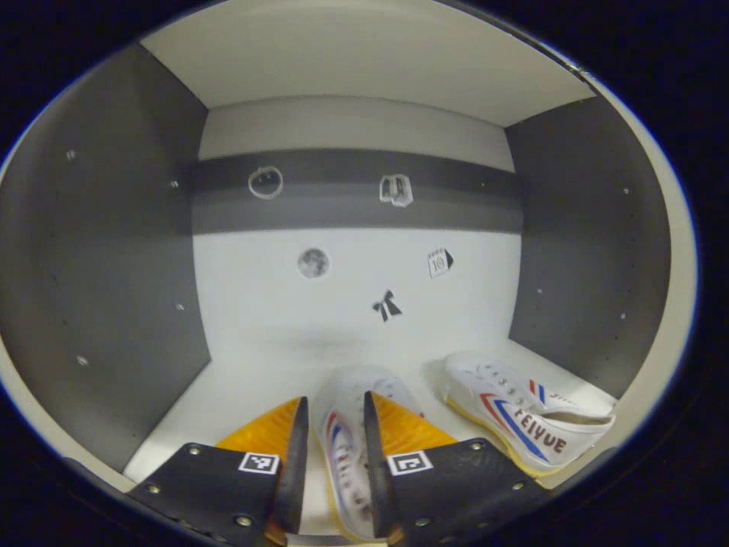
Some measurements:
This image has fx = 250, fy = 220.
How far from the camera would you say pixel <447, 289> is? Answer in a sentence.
Along the camera's viewing axis, pixel <447, 289> is 36.9 centimeters out.
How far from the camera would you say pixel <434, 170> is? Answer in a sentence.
Along the camera's viewing axis, pixel <434, 170> is 33.2 centimeters out.
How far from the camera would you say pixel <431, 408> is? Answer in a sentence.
Along the camera's viewing axis, pixel <431, 408> is 24.2 centimeters out.
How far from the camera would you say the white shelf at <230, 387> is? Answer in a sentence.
Along the camera's viewing axis, the white shelf at <230, 387> is 25.5 centimeters out.
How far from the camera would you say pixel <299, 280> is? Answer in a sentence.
Along the camera's viewing axis, pixel <299, 280> is 32.2 centimeters out.
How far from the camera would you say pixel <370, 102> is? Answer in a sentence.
Along the camera's viewing axis, pixel <370, 102> is 29.5 centimeters out.
